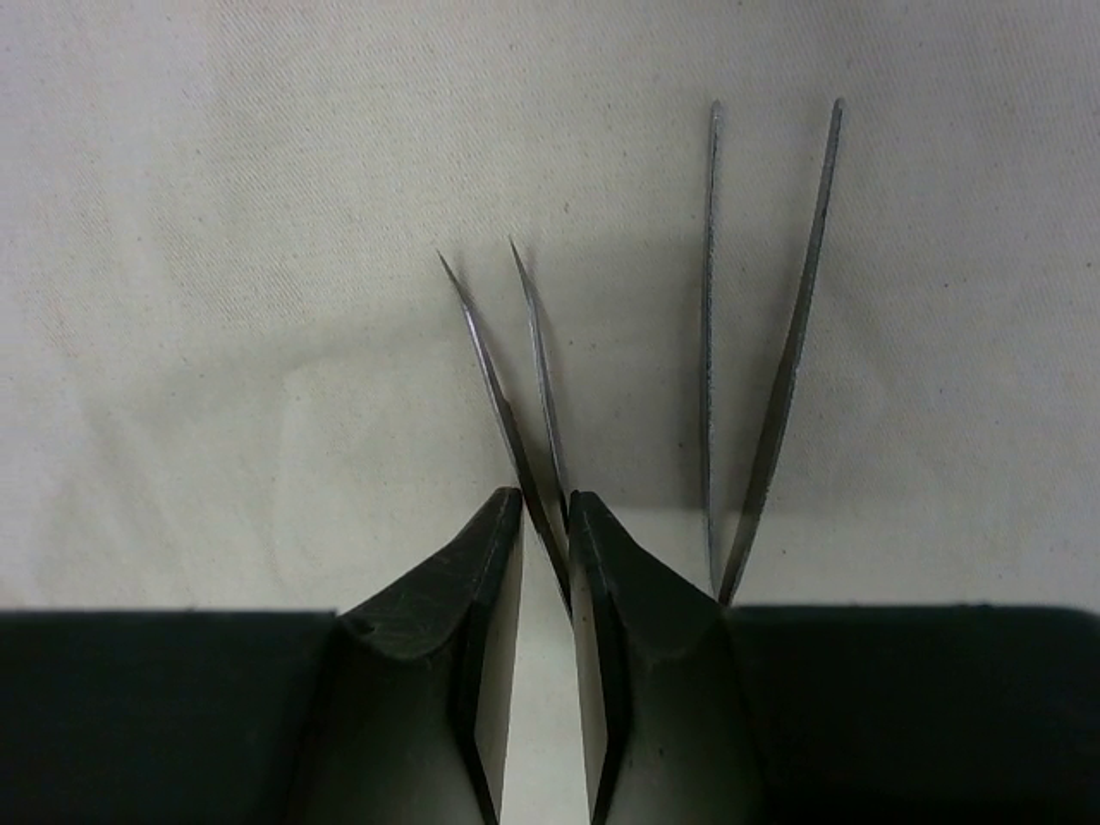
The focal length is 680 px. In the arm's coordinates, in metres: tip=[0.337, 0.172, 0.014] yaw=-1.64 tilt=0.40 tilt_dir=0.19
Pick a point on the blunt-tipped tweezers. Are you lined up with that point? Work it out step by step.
Blunt-tipped tweezers: at (727, 568)
Where the gripper would land: (536, 478)
Gap right in the image ≈ 0.046 m
Gap up in the image ≈ -0.023 m
Image right, in the arm's axes = (cos(yaw), sin(yaw)) = (cos(-1.64), sin(-1.64)) = (-0.069, -0.998)
Image up, in the arm's axes = (-sin(yaw), cos(yaw)) = (0.998, -0.069)
Move = gap right × image right + gap up × image up = 0.046 × (-0.069, -0.998) + (-0.023) × (0.998, -0.069) = (-0.026, -0.044) m
New position = tip + move = (0.337, 0.172) + (-0.026, -0.044) = (0.311, 0.128) m
Length of the move = √((-0.026)² + (-0.044)²) = 0.051 m
Lined up (within 0.02 m)? 0.051 ≥ 0.02, so no
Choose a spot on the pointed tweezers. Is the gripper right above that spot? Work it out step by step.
Pointed tweezers: at (502, 408)
Where the gripper would land: (536, 478)
Gap right in the image ≈ -0.007 m
Gap up in the image ≈ 0.019 m
Image right, in the arm's axes = (cos(yaw), sin(yaw)) = (cos(-1.64), sin(-1.64)) = (-0.069, -0.998)
Image up, in the arm's axes = (-sin(yaw), cos(yaw)) = (0.998, -0.069)
Move = gap right × image right + gap up × image up = -0.007 × (-0.069, -0.998) + 0.019 × (0.998, -0.069) = (0.019, 0.006) m
New position = tip + move = (0.337, 0.172) + (0.019, 0.006) = (0.356, 0.178) m
Length of the move = √(0.019² + 0.006²) = 0.01992 m
Lined up (within 0.02 m)? 0.01992 < 0.02, so yes
